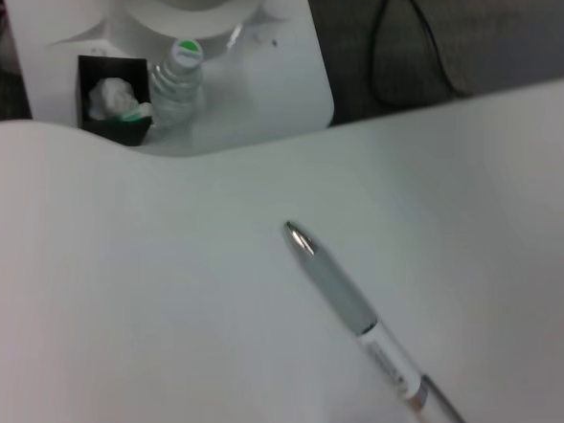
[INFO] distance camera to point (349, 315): 24.1 centimetres
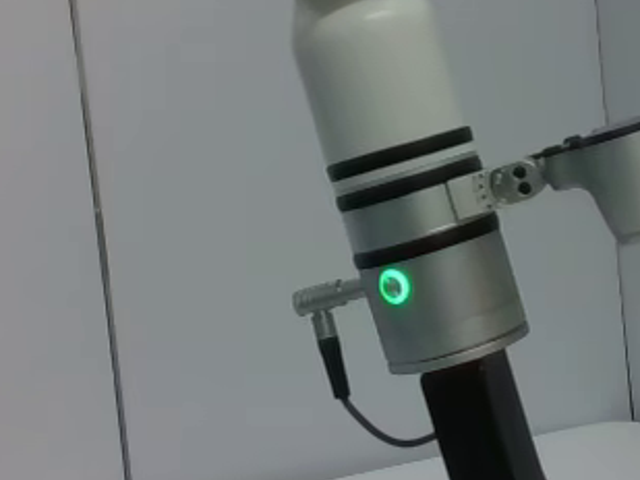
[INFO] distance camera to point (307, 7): 46.7 centimetres
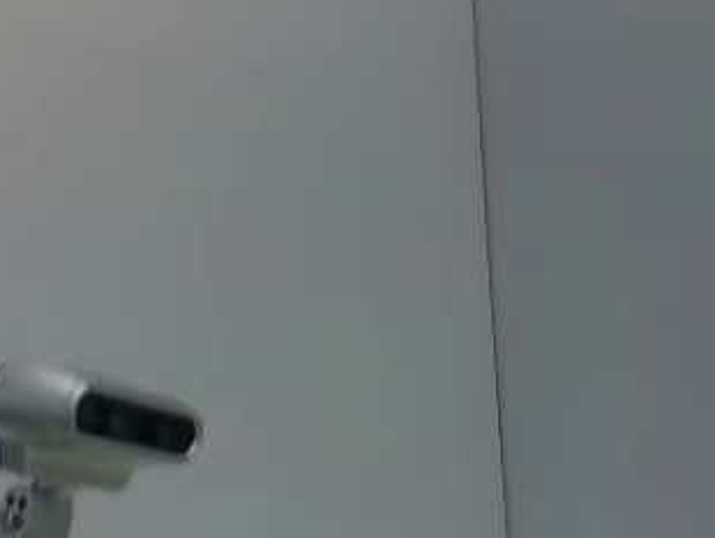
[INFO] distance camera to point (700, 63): 79.0 centimetres
